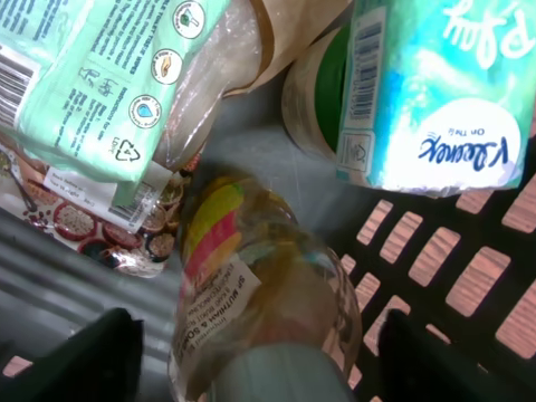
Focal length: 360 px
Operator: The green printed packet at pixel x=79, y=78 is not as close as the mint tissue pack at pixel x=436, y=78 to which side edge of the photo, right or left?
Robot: right
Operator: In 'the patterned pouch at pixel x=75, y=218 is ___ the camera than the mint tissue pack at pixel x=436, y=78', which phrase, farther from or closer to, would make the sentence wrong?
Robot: closer to
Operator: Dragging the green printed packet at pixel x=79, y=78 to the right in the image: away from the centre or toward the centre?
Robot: toward the centre
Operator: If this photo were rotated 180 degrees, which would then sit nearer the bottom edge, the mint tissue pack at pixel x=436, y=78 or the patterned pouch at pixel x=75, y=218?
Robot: the mint tissue pack
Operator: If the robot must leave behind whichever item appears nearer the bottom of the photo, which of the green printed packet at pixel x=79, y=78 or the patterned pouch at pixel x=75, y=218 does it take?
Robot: the green printed packet
